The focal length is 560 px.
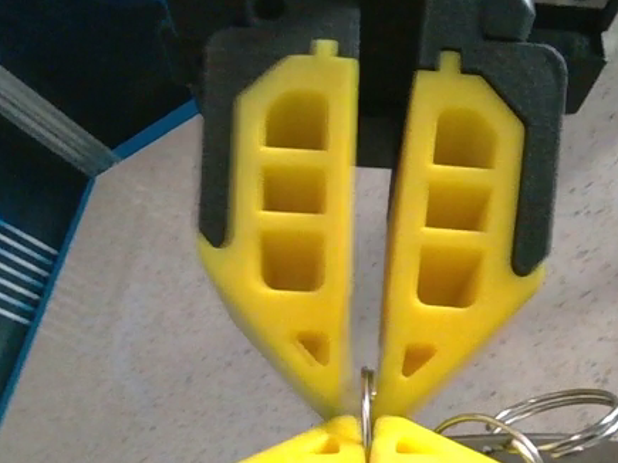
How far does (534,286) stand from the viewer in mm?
88

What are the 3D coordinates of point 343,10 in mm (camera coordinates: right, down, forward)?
(6, -39, 99)

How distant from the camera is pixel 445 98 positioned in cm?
9.2

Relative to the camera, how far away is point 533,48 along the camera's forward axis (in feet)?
0.303

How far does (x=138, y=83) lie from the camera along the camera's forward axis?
79.4cm

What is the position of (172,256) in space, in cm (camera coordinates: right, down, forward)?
(-13.8, 2.6, 57.9)

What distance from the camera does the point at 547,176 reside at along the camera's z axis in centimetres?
9.0

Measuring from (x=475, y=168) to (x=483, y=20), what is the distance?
0.086ft

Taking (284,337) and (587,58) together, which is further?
(587,58)

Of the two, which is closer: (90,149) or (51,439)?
(51,439)

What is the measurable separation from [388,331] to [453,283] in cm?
1.6

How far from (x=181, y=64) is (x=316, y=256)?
0.218 feet

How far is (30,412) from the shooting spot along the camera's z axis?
0.581 meters

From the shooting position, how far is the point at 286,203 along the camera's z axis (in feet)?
0.320

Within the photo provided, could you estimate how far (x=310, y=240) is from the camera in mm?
92

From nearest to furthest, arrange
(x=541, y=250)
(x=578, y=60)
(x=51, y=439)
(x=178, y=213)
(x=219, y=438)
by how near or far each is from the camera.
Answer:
(x=541, y=250)
(x=578, y=60)
(x=219, y=438)
(x=51, y=439)
(x=178, y=213)
